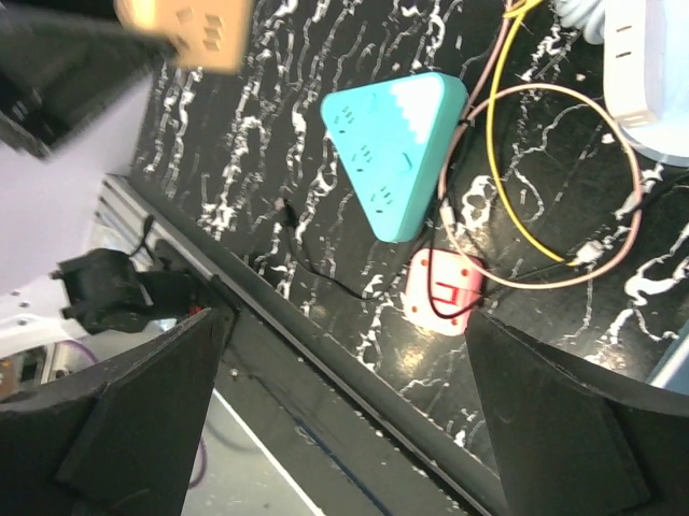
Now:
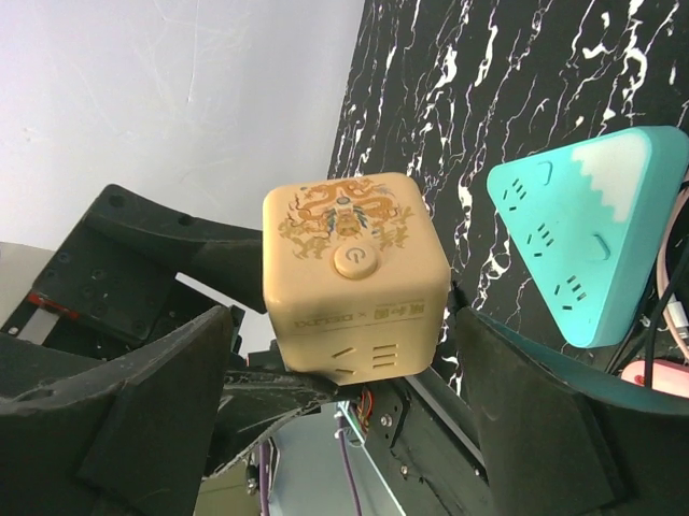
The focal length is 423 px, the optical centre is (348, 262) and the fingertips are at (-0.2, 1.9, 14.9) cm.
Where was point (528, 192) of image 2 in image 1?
[355, 118]
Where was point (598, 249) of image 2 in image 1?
[404, 165]
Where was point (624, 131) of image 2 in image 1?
[427, 74]
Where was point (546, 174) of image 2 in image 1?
[370, 103]
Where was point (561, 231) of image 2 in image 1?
[378, 150]
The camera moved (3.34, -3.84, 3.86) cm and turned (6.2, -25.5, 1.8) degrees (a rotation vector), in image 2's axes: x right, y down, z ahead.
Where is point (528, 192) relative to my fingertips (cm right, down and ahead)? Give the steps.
Match in image 1: (355, 118)
Lens distortion: small
Corrected for the turn = (355, 118) rotated by (-6.2, 25.5, -1.8) degrees = (550, 152)
Parallax in y = 152 - 192 = -40 px
Pixels from centre = 152 - 262 = -110 px
Depth = (focal length * move down - pixels from centre * move ahead) / parallax = (423 * (-3.84) - (-110) * 3.86) / (-40) = (-1624.32 - (-424.6)) / (-40) = -1199.72 / (-40) = 30.0 cm
Right of the camera = (x - centre x) * depth / focal length = (528 - 348) * 30.0 / 423 = 12.8 cm
Down from the camera = (y - centre y) * depth / focal length = (192 - 262) * 30.0 / 423 = -5.0 cm
Offset = (right, down, depth) - fingertips = (12.8, -5.0, 30.0) - (-0.2, 1.9, 14.9) = (13.0, -6.9, 15.1) cm
Between the fingers? no
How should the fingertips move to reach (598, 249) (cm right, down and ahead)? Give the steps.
Match in image 1: (404, 165)
Lens distortion: small
Corrected for the turn = (404, 165) rotated by (-6.2, 25.5, -1.8) degrees = (616, 195)
Parallax in y = 195 - 249 = -54 px
Pixels from centre = 195 - 262 = -67 px
Depth = (focal length * move down - pixels from centre * move ahead) / parallax = (423 * (-3.84) - (-67) * 3.86) / (-54) = (-1624.32 - (-258.62)) / (-54) = -1365.7 / (-54) = 25.3 cm
Right of the camera = (x - centre x) * depth / focal length = (598 - 348) * 25.3 / 423 = 15.0 cm
Down from the camera = (y - centre y) * depth / focal length = (249 - 262) * 25.3 / 423 = -0.8 cm
Offset = (right, down, depth) - fingertips = (15.0, -0.8, 25.3) - (-0.2, 1.9, 14.9) = (15.2, -2.7, 10.4) cm
Between the fingers? no
